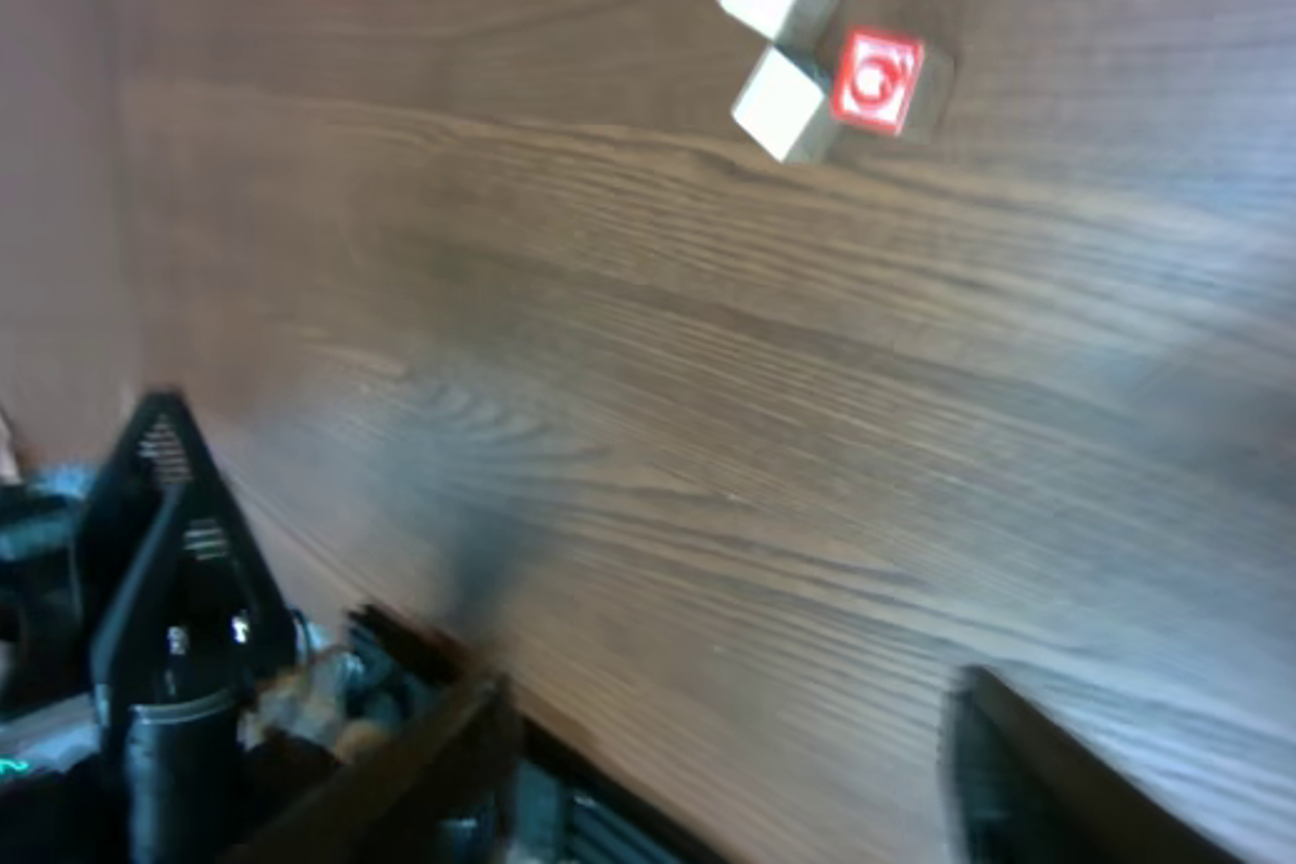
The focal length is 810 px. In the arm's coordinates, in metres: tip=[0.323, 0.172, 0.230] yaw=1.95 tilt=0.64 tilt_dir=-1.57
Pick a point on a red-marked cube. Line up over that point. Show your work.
Red-marked cube: pixel (892, 81)
Spot straight below the gripper: (1111, 402)
Offset right in the picture ≈ -0.076 m
Offset up in the picture ≈ 0.110 m
Picture right, in the arm's axes = (cos(yaw), sin(yaw)) = (cos(1.95), sin(1.95)) = (-0.370, 0.929)
Picture up, in the arm's axes = (-sin(yaw), cos(yaw)) = (-0.929, -0.370)
Move = offset right × picture right + offset up × picture up = -0.076 × (-0.370, 0.929) + 0.110 × (-0.929, -0.370) = (-0.074, -0.111) m
Goal = tip + move = (0.323, 0.172) + (-0.074, -0.111) = (0.249, 0.061) m
Distance to move = √((-0.074)² + (-0.111)²) = 0.133 m
Lined up before moving (within 0.02 m)? 0.133 ≥ 0.02, so no
